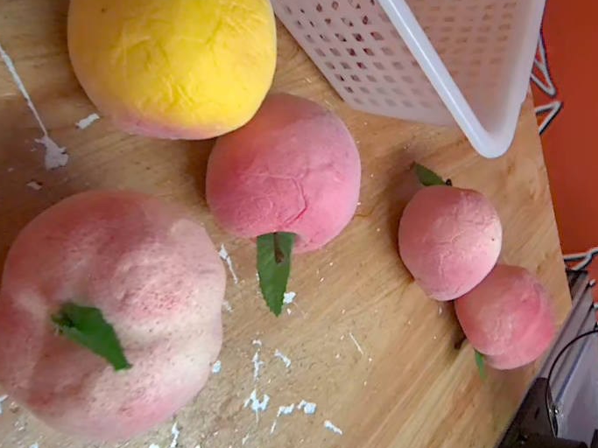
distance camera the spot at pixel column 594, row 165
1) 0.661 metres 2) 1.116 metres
1)
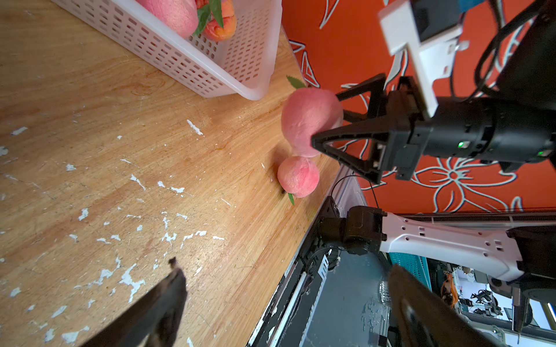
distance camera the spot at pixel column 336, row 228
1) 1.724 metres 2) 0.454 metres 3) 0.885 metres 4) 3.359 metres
2)
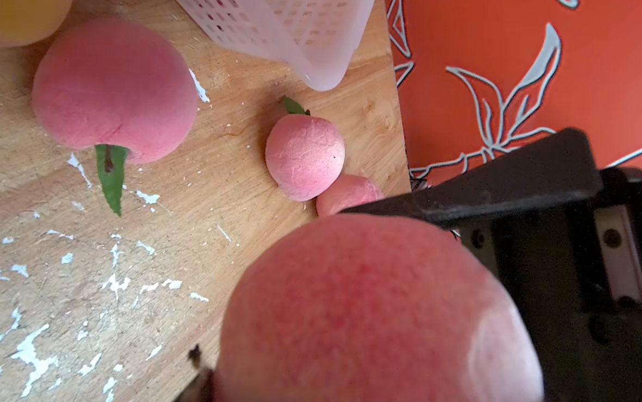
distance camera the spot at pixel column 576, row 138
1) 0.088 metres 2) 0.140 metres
1)
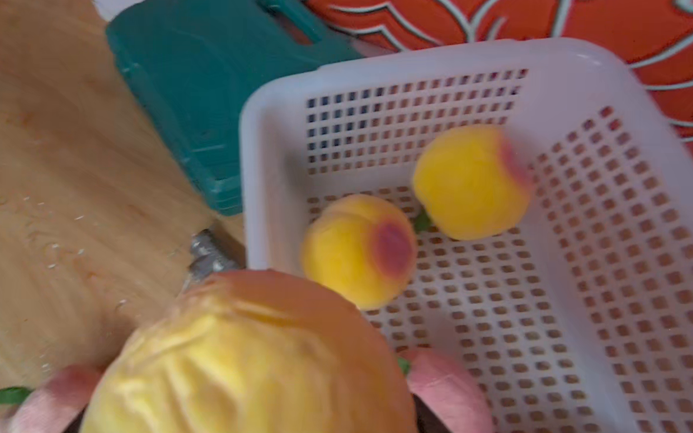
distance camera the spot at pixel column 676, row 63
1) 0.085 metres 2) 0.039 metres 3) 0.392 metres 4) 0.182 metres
3)
